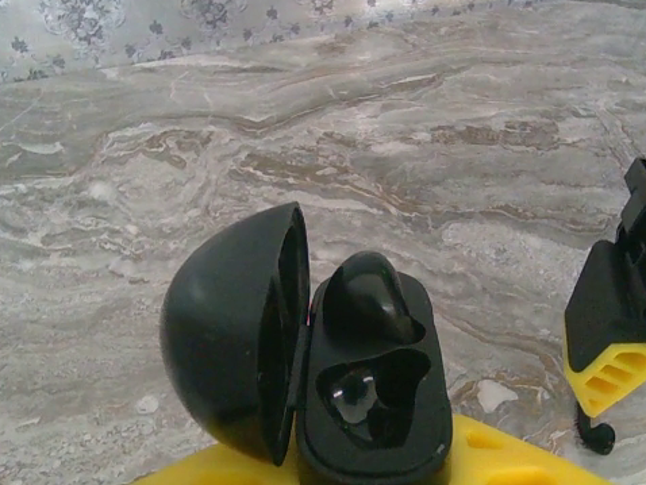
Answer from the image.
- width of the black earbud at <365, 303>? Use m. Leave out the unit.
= 0.012
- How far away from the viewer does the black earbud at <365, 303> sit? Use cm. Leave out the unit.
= 8.1
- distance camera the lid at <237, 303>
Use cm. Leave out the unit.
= 6.3
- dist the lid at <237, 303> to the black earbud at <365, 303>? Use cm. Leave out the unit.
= 2.4
